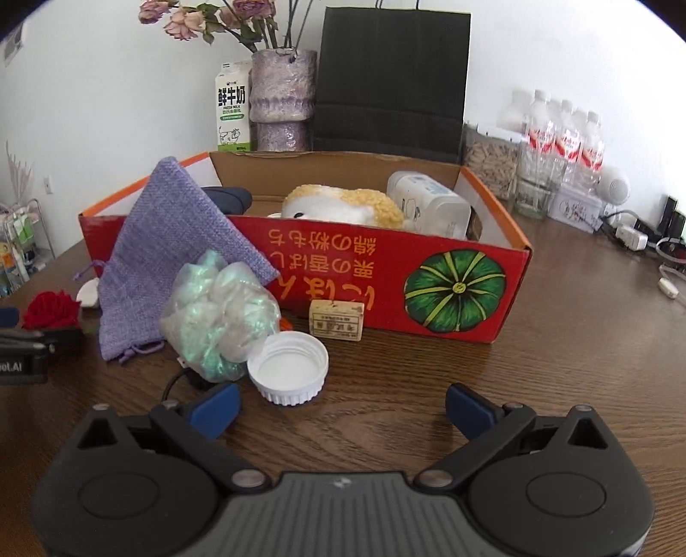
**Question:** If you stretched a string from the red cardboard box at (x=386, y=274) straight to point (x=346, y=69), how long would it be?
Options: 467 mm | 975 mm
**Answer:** 467 mm

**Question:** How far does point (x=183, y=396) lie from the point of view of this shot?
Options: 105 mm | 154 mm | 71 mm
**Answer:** 154 mm

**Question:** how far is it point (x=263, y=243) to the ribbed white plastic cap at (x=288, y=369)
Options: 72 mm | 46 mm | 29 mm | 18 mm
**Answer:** 72 mm

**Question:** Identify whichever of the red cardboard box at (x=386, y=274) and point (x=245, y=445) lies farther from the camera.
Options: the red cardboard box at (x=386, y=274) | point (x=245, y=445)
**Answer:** the red cardboard box at (x=386, y=274)

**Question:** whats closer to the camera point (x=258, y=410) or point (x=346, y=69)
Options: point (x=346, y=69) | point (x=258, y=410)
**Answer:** point (x=258, y=410)

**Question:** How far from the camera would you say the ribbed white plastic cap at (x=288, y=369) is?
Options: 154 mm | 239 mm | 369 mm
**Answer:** 154 mm

